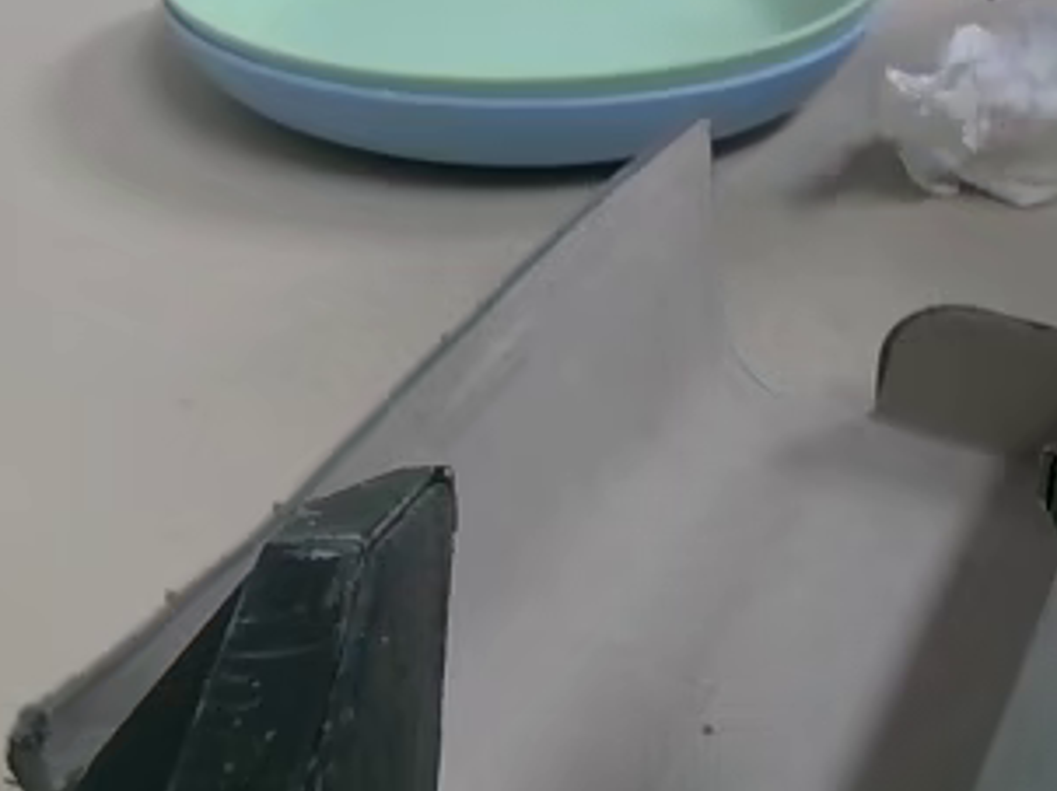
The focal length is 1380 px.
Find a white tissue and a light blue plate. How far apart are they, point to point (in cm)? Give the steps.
White tissue: pixel (999, 124), depth ~ 29.8 cm
Light blue plate: pixel (561, 131), depth ~ 30.7 cm
Difference in the image plane ~ 9.5 cm
Depth difference = 30.7 - 29.8 = 0.9 cm
Distance = sqrt(difference in the image plane**2 + depth difference**2) = sqrt(9.5**2 + 0.9**2) = 9.5 cm
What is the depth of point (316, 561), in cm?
7.8
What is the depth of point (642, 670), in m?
0.18
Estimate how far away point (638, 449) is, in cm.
21.6
